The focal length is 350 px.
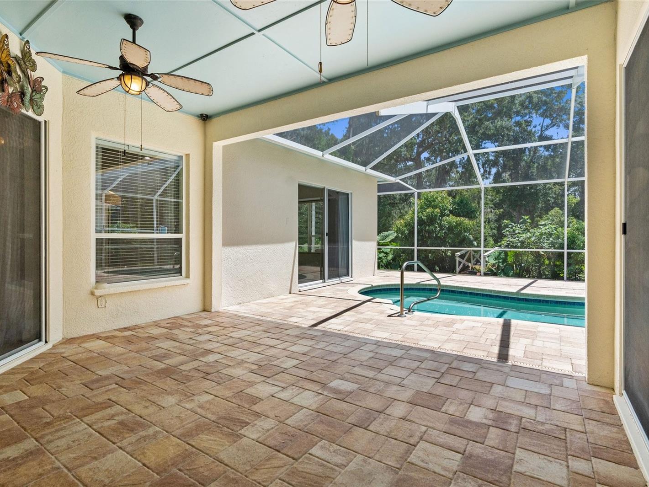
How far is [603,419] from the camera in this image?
2105 mm

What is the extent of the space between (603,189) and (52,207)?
15.7 ft

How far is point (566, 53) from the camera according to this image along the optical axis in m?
2.61

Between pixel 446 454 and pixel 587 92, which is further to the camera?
pixel 587 92

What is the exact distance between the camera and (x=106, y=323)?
13.4 ft

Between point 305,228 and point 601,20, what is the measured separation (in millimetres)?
5269

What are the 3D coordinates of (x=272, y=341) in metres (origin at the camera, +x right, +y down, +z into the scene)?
(-0.55, 1.04, 3.71)

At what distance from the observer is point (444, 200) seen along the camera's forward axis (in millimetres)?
11842

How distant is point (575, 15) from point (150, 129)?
14.6 ft

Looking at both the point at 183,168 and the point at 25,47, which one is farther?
the point at 183,168

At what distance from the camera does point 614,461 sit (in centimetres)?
171

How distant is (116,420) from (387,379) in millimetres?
1841

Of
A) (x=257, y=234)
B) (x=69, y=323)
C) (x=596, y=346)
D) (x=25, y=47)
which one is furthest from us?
(x=257, y=234)

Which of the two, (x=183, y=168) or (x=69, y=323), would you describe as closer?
(x=69, y=323)

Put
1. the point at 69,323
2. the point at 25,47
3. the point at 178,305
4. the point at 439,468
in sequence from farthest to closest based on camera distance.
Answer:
the point at 178,305 > the point at 69,323 > the point at 25,47 > the point at 439,468

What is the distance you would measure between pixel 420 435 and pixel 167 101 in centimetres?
333

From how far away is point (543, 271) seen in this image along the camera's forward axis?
9818mm

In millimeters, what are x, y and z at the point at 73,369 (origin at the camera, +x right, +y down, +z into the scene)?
(-2069, 1035, 2920)

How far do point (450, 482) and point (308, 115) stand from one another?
11.7ft

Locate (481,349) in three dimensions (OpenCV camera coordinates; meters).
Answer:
(1.53, 1.03, 3.40)

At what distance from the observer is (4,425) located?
2.06 m

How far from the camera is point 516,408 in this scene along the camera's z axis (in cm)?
226

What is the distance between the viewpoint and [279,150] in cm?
625
